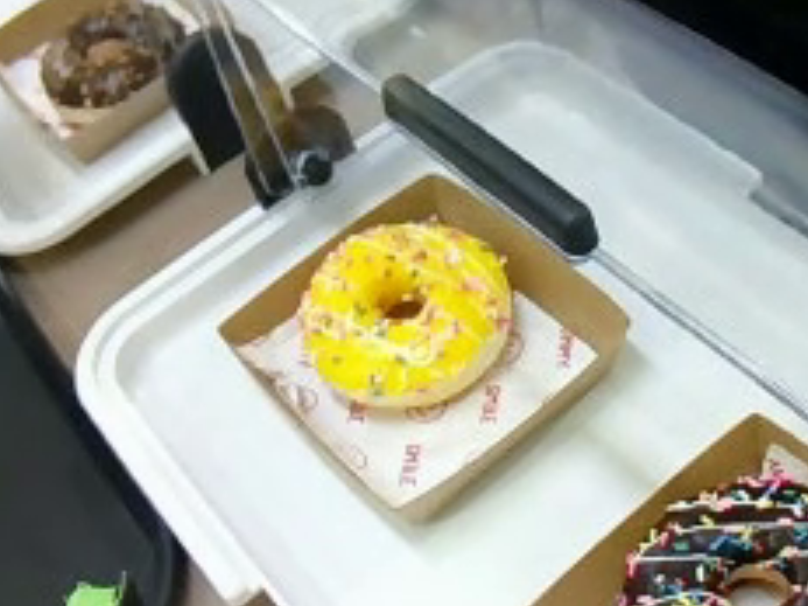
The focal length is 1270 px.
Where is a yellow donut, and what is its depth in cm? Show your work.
Position in the image: (410, 310)
Edges: (302, 317), (512, 317)
Size in pixels = 512 - 302 = 210 px
True size ≈ 9.3 cm
Distance from the camera = focal length * true size / size in pixels = 1270 * 9.3 / 210 = 56.2 cm
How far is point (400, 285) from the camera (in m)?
0.561
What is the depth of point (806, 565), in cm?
43.1
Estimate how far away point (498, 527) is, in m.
0.503
